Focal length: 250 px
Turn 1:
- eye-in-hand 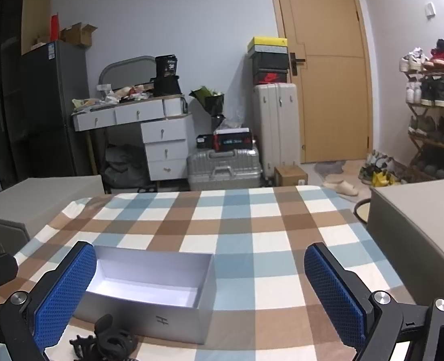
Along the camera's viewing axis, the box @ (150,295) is 31 centimeters out.
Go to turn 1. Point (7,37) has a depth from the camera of 148 centimeters.
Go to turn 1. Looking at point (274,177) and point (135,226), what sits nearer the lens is point (135,226).
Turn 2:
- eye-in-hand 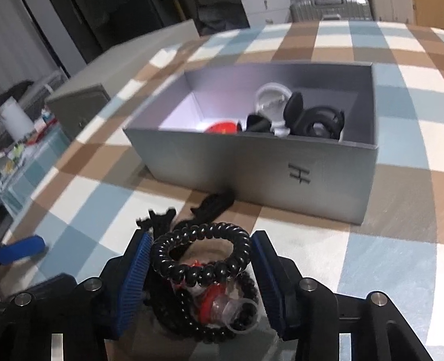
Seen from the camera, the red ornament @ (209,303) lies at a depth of 12 centimeters.
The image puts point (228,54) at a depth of 42 centimeters.
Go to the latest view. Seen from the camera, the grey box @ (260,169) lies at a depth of 15 centimeters.
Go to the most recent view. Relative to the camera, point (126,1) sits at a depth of 154 centimeters.
